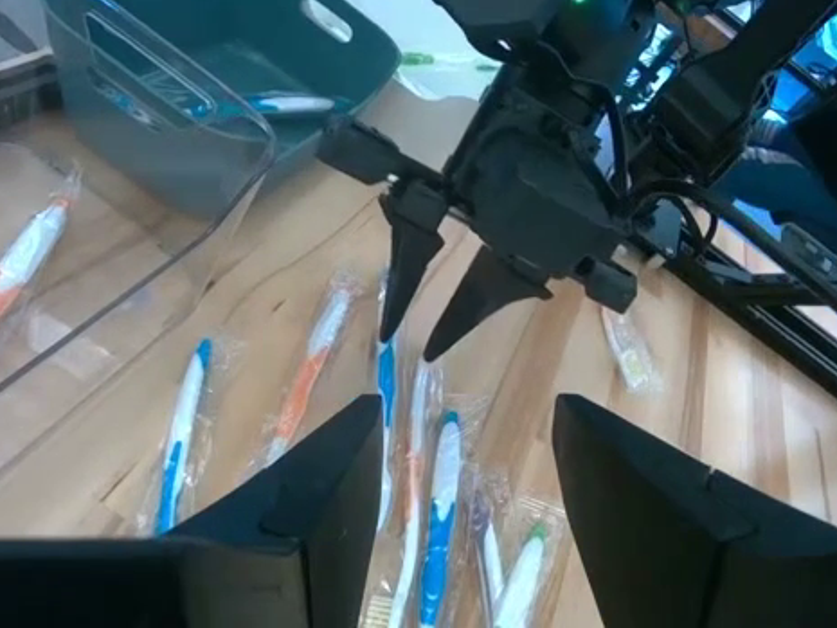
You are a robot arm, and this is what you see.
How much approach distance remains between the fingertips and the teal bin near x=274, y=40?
40.2 cm
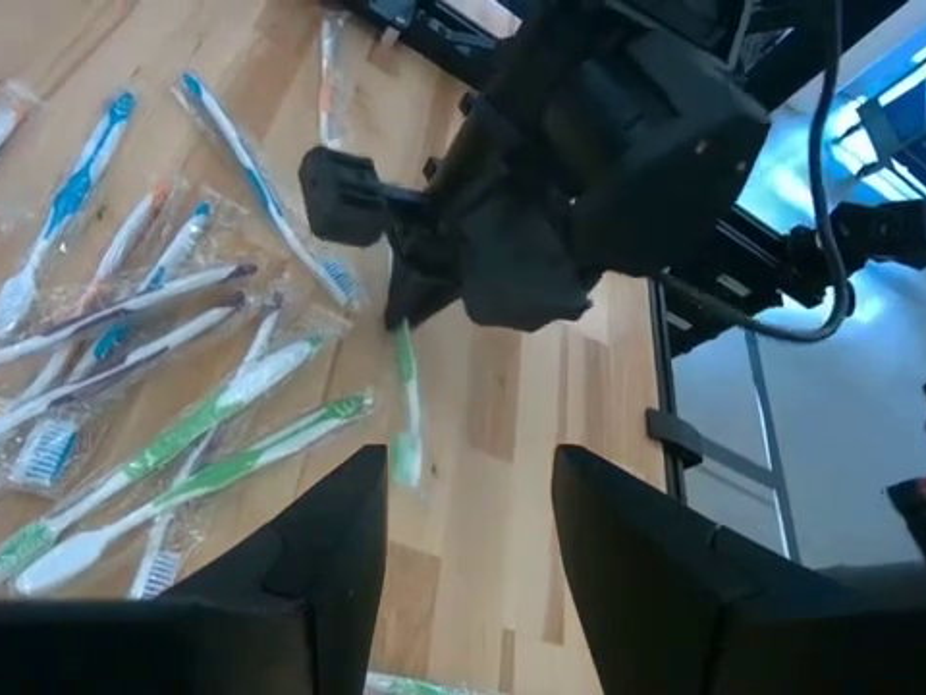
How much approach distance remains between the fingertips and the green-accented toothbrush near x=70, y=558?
11.2 cm
